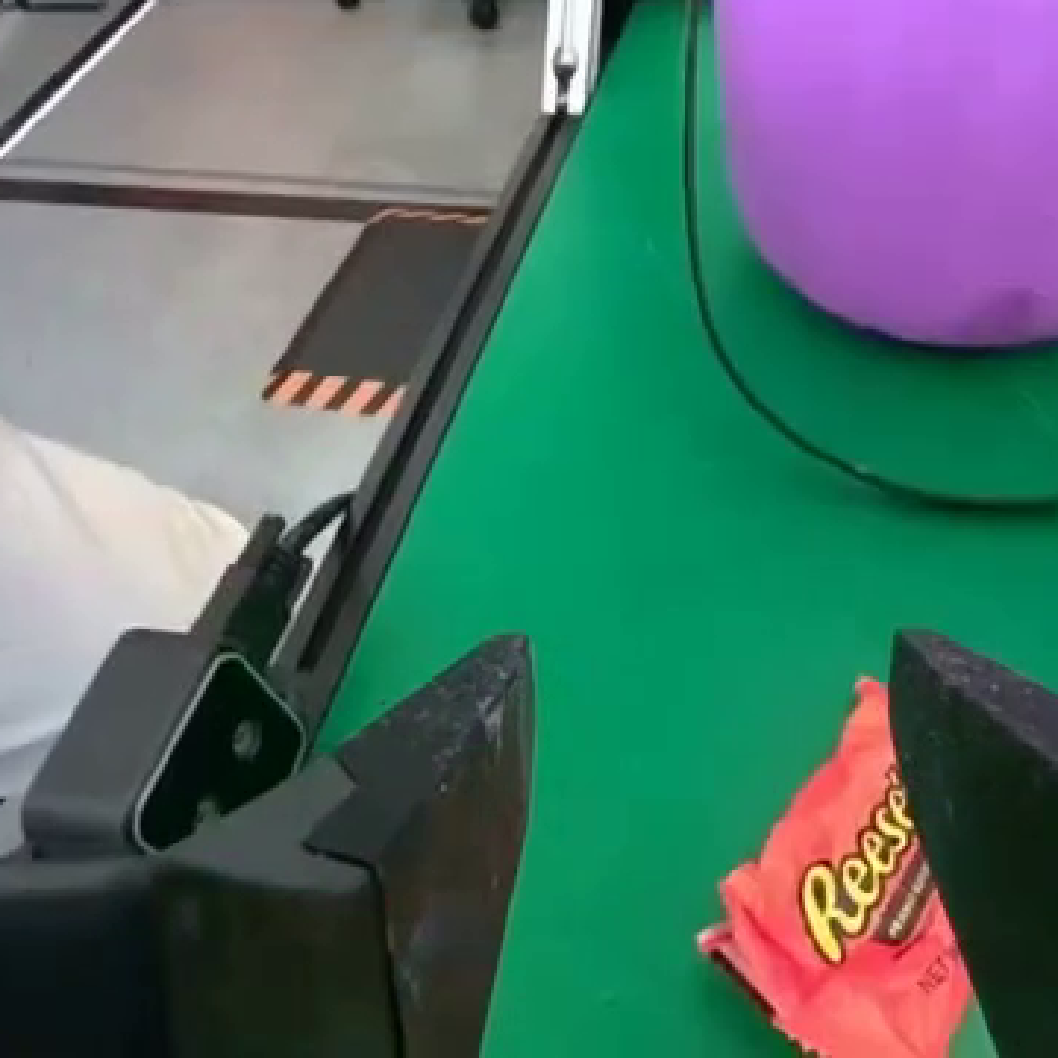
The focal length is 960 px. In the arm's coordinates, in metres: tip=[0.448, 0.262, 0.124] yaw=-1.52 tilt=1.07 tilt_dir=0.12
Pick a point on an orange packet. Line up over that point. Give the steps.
Orange packet: at (839, 903)
Spot straight below the gripper: (728, 943)
Error right in the picture ≈ 0.022 m
Error up in the picture ≈ 0.007 m
Picture right, in the arm's axes = (cos(yaw), sin(yaw)) = (cos(-1.52), sin(-1.52)) = (0.051, -0.999)
Picture up, in the arm's axes = (-sin(yaw), cos(yaw)) = (0.999, 0.051)
Move = error right × picture right + error up × picture up = 0.022 × (0.051, -0.999) + 0.007 × (0.999, 0.051) = (0.008, -0.022) m
Goal = tip + move = (0.448, 0.262) + (0.008, -0.022) = (0.456, 0.240) m
Distance to move = √(0.008² + (-0.022)²) = 0.023 m
Already lined up (within 0.02 m)? 0.023 ≥ 0.02, so no
